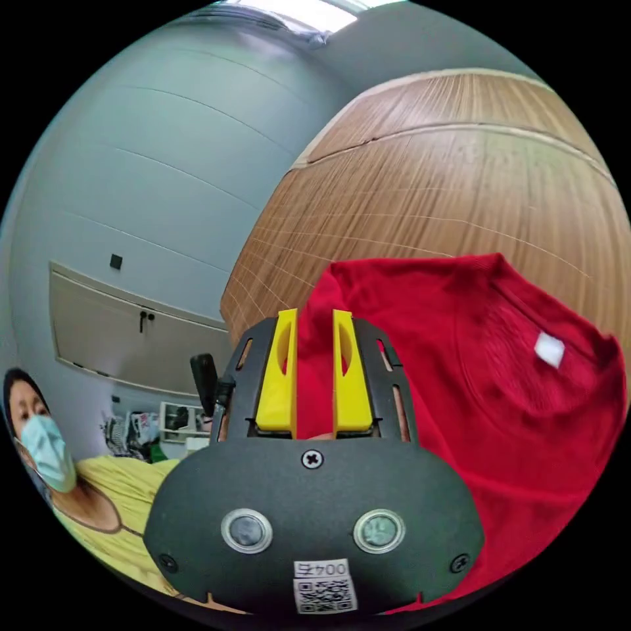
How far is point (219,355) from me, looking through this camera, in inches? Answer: 68.3 inches
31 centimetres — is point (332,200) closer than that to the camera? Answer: no
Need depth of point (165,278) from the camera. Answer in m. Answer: 1.280 metres
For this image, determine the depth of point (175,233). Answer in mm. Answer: 1162 millimetres
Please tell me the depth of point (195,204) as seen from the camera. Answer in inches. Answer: 45.0 inches
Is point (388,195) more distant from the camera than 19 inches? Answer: no
